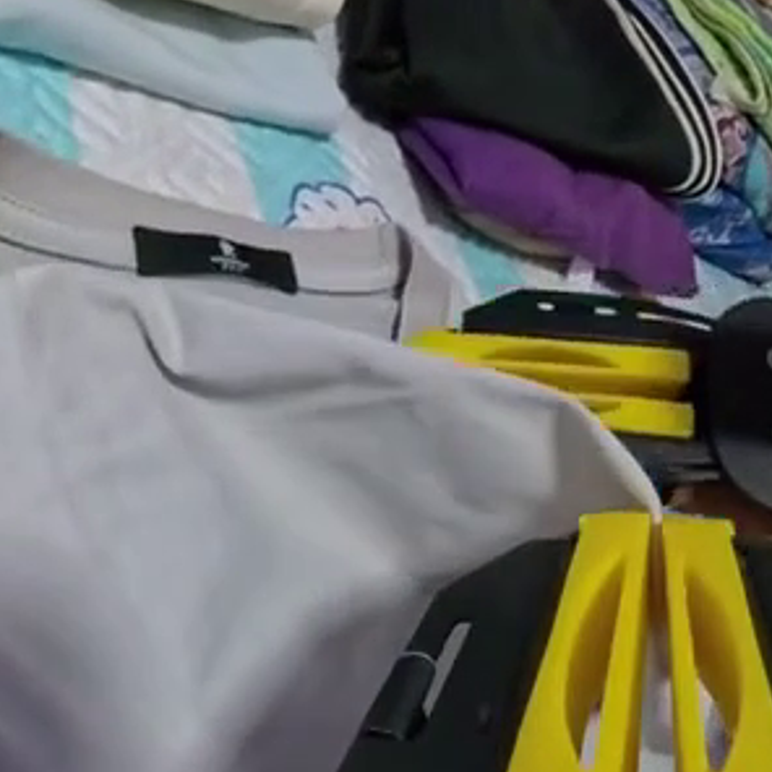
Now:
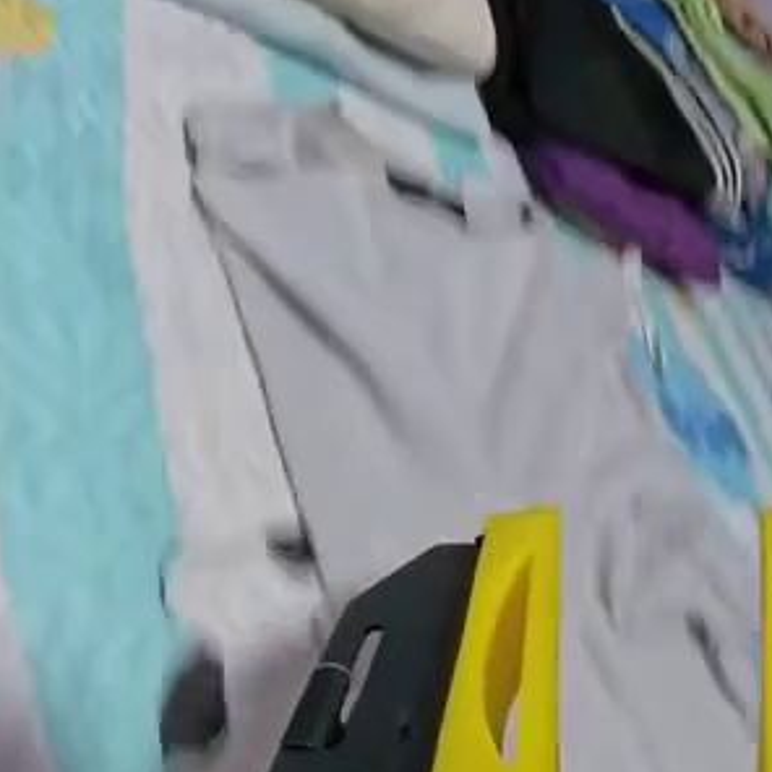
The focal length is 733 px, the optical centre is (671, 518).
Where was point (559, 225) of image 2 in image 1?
[464, 243]
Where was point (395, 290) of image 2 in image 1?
[131, 525]
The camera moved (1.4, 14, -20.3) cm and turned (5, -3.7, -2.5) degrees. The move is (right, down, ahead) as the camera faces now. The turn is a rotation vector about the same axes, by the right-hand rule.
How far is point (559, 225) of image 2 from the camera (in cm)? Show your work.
Same point in image 1: (464, 243)
Lens distortion: too large to triangulate
Depth ~ 66.5 cm
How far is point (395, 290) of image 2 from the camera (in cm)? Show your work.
Same point in image 1: (131, 525)
Lens distortion: too large to triangulate
Depth ~ 38.7 cm
